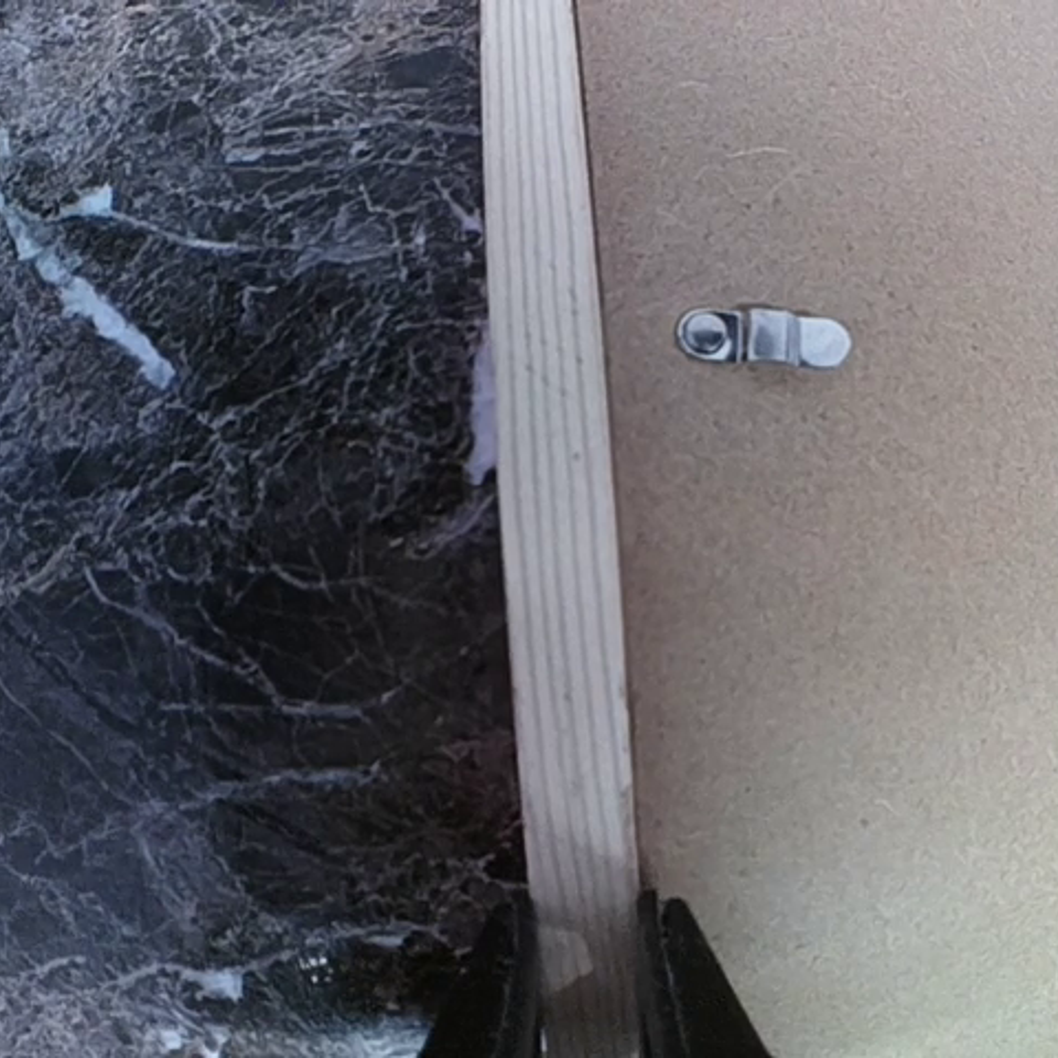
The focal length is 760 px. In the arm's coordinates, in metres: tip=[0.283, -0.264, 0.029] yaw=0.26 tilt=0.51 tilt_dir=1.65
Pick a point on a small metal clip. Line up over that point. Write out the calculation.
Small metal clip: pixel (741, 336)
Where the gripper would land: (584, 904)
Gap right in the picture: about 0.023 m
Gap up in the picture: about 0.083 m
Picture right, in the arm's axes = (cos(yaw), sin(yaw)) = (cos(0.26), sin(0.26)) = (0.966, 0.257)
Picture up, in the arm's axes = (-sin(yaw), cos(yaw)) = (-0.257, 0.966)
Move = gap right * picture right + gap up * picture up = 0.023 * (0.966, 0.257) + 0.083 * (-0.257, 0.966) = (0.001, 0.086) m
New position = tip + move = (0.283, -0.264) + (0.001, 0.086) = (0.284, -0.178) m
Length of the move = sqrt(0.001^2 + 0.086^2) = 0.086 m
Lined up already (within 0.02 m)? 0.086 >= 0.02, so no
